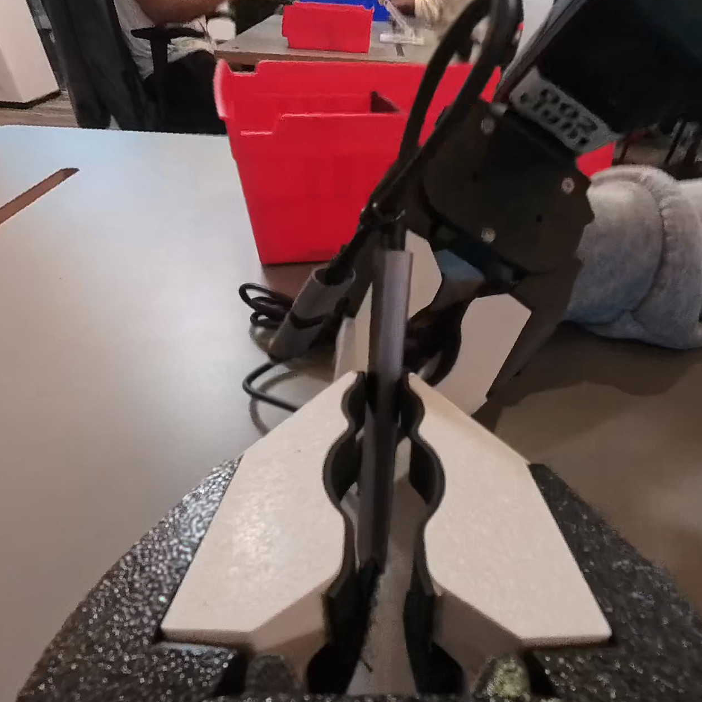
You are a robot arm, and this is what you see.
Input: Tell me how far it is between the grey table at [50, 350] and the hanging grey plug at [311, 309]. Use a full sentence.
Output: Between the grey table at [50, 350] and the hanging grey plug at [311, 309], the distance is 18.2 cm.
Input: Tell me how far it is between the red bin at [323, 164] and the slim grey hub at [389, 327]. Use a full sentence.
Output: Between the red bin at [323, 164] and the slim grey hub at [389, 327], the distance is 23.8 cm.
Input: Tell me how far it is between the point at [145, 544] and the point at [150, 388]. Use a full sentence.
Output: Between the point at [145, 544] and the point at [150, 388], the distance is 20.2 cm.
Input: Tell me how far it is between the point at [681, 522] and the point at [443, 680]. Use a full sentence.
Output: Between the point at [681, 522] and the point at [443, 680], the distance is 13.2 cm.
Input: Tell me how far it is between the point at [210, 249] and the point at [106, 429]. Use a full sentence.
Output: Between the point at [210, 249] and the point at [106, 429], the distance is 20.5 cm.
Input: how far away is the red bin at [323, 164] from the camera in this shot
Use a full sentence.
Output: Relative to the camera, the red bin at [323, 164] sits at a depth of 33.2 cm.
